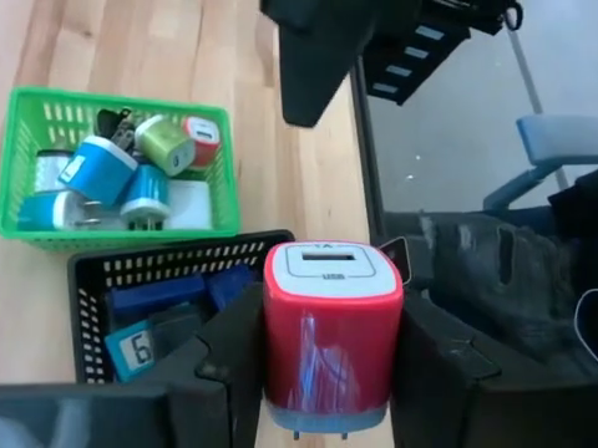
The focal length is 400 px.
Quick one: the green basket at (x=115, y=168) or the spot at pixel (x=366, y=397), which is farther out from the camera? In terms of distance to the camera, between the spot at pixel (x=366, y=397) and the green basket at (x=115, y=168) the larger belongs to the green basket at (x=115, y=168).
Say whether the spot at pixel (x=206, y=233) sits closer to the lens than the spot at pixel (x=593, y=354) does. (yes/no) yes
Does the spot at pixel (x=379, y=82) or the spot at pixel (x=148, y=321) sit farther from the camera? Comparing the spot at pixel (x=379, y=82) with the spot at pixel (x=148, y=321), the object at greater depth is the spot at pixel (x=379, y=82).
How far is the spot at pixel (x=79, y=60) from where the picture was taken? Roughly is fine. In this image, the depth of the spot at pixel (x=79, y=60) is roughly 0.36 meters.
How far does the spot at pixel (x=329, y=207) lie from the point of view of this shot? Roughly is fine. Seen from the camera, the spot at pixel (x=329, y=207) lies at a depth of 0.40 meters.
